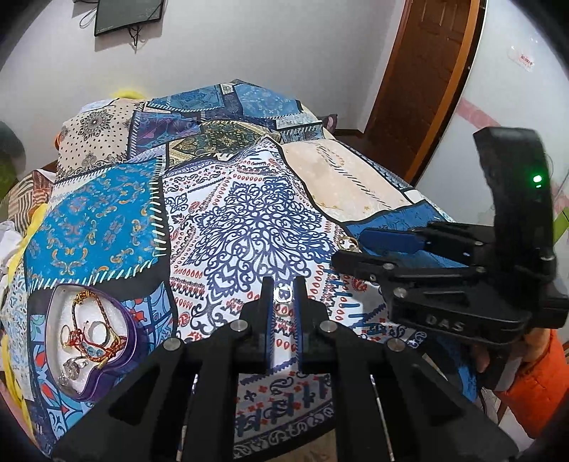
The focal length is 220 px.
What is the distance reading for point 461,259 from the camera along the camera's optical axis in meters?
0.127

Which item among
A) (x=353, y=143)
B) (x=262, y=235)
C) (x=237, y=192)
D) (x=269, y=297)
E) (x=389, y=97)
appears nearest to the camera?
(x=269, y=297)

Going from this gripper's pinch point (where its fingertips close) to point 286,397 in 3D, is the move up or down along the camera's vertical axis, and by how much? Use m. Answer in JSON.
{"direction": "down", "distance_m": 0.062}

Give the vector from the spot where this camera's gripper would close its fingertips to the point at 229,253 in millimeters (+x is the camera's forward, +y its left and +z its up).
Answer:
(26, 40, 17)

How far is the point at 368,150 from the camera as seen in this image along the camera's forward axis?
199.4cm

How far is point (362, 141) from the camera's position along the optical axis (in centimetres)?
205.8

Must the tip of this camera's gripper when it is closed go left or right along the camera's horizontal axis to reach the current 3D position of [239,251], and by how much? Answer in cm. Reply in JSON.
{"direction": "left", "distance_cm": 3.4}

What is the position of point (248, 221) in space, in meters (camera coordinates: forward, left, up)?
(0.179, 0.030, 0.007)

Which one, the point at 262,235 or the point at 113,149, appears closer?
the point at 262,235

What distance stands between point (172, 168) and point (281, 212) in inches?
7.36

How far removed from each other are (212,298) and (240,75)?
151.0 cm

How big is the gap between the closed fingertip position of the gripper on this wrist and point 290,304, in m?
0.022

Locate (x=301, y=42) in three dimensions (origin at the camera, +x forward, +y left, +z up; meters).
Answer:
(1.127, -0.115, 1.338)

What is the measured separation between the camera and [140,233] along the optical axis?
0.653 ft

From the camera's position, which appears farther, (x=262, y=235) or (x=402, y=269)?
(x=262, y=235)

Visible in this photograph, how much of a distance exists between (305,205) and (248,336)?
169 mm

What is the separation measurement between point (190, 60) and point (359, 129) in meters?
1.789

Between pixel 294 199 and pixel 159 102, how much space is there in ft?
1.975

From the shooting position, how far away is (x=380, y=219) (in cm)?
22.7

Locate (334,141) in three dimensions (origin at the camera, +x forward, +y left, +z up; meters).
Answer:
(0.398, -0.097, 0.174)

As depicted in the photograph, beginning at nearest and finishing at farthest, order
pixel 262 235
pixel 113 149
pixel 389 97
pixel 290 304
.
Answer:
pixel 290 304
pixel 262 235
pixel 113 149
pixel 389 97

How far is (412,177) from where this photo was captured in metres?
1.105

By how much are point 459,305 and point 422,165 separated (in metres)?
1.255

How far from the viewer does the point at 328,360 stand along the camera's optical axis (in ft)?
0.213

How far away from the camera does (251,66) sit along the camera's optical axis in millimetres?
1149

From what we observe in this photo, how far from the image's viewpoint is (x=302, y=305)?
0.095m
